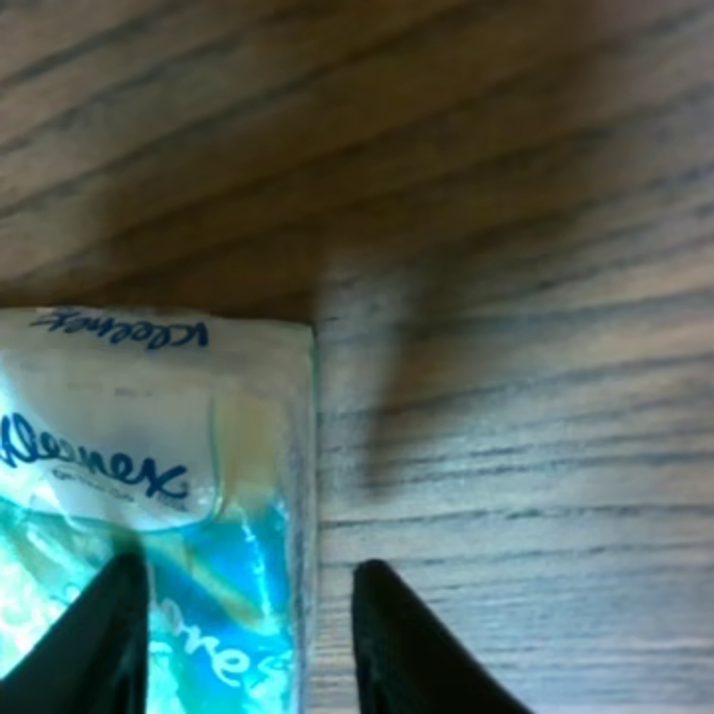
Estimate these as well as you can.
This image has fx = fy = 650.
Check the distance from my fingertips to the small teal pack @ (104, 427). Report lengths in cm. 3.6
